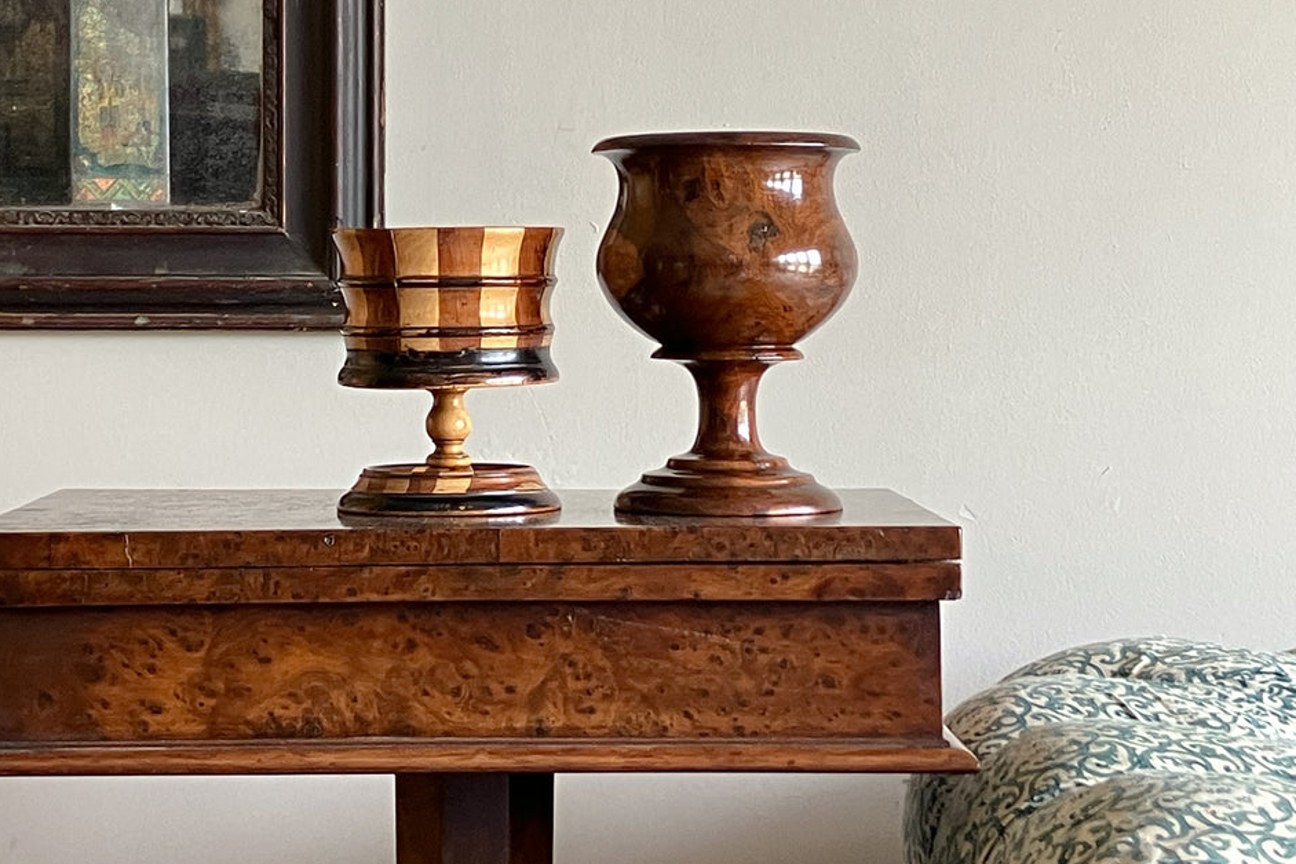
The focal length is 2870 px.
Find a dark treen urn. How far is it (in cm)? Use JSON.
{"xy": [727, 296], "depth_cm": 167.0}
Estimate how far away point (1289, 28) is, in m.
2.237
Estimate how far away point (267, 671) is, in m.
1.627
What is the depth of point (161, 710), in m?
1.624
